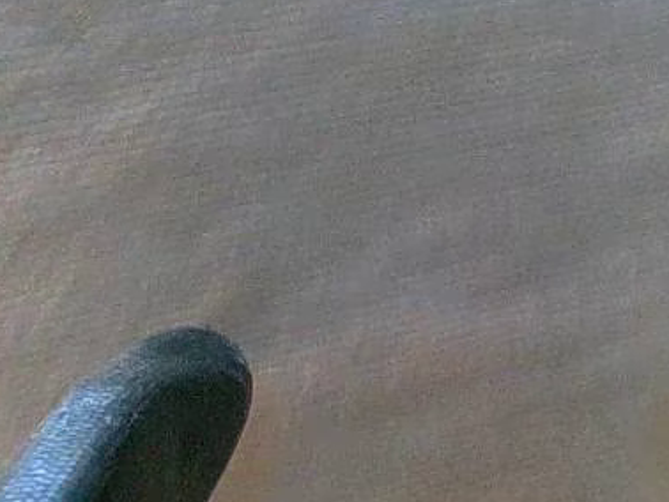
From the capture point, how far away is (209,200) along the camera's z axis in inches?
4.54

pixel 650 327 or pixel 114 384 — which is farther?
pixel 650 327

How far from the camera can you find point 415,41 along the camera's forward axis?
0.115 metres

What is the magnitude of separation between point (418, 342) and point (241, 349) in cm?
3.0

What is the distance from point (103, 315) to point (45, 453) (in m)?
0.051

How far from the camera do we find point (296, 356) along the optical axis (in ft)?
0.393

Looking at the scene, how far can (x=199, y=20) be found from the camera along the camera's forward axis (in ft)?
0.367

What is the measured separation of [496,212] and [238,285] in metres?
0.044

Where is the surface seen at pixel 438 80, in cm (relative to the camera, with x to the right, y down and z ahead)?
(1.7, -2.7, 11.6)

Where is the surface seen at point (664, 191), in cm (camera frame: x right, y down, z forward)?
(5.8, -1.1, 12.3)

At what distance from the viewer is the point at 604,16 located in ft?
0.388

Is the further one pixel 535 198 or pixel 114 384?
pixel 535 198

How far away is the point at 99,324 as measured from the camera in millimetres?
116

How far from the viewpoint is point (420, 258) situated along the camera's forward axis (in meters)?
0.120

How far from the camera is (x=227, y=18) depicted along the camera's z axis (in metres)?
0.112

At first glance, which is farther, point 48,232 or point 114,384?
point 48,232

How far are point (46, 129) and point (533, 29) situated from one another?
0.077 m

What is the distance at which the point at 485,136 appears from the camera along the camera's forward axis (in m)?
0.119

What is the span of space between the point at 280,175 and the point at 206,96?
0.053ft

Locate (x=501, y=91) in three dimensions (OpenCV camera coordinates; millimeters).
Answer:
(28, -26, 118)
